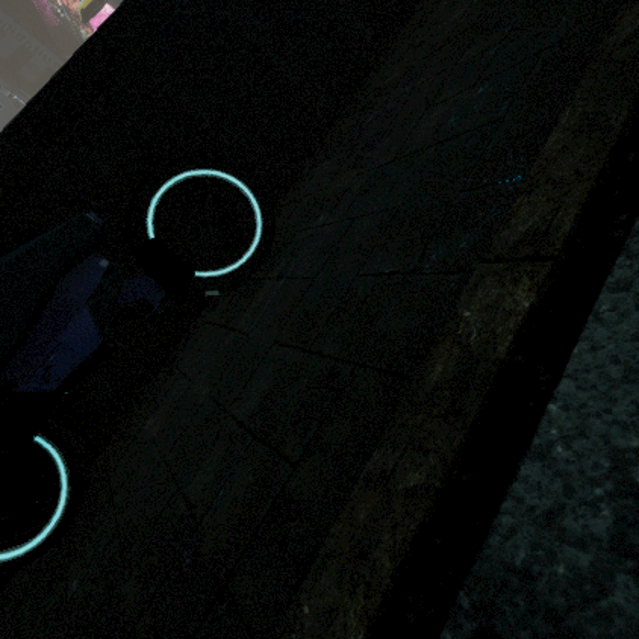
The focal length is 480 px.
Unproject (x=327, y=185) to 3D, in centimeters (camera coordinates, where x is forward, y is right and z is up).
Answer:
(353, 6, 101)

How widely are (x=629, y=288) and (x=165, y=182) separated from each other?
3104 millimetres

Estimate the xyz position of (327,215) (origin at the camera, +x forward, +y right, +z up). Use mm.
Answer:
(3099, 52, 683)

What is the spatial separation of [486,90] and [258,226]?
1804mm

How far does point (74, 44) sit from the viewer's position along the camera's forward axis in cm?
6515

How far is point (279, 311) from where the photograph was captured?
8.98ft

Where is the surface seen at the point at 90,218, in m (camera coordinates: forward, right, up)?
(3.26, -1.57, 0.70)

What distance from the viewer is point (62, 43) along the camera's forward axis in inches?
2538

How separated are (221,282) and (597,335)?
270 cm

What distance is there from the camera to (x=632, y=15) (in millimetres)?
1691

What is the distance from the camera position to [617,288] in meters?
1.15

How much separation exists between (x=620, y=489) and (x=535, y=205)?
0.91m

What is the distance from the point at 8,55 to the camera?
160 feet

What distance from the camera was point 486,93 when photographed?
2321 millimetres

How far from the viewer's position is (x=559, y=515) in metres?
0.95

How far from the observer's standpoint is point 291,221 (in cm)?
371

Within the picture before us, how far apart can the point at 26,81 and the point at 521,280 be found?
6302 centimetres
